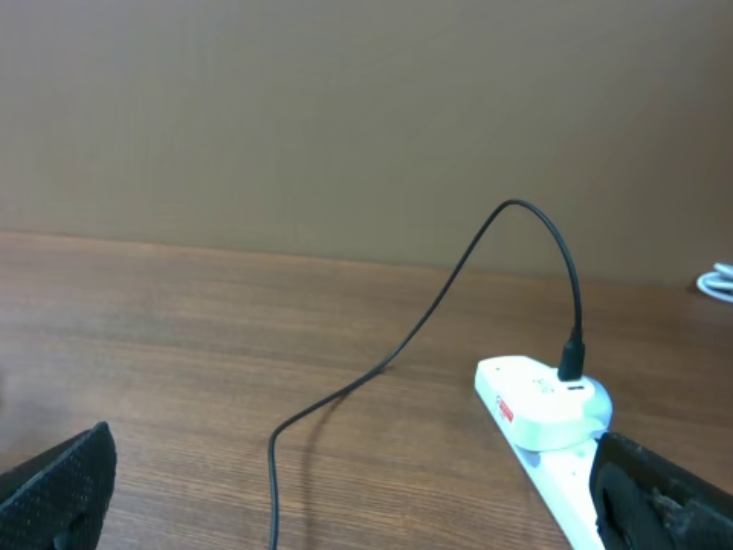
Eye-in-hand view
**Question:** How far ahead of your fingertips is the white plug near x=550, y=413, counting only the way the gripper faces?
**Answer:** About 169 mm

**Question:** By how much, and which way, is the white plug near x=550, y=413 off to the side of the gripper?
**Answer:** 119 mm right

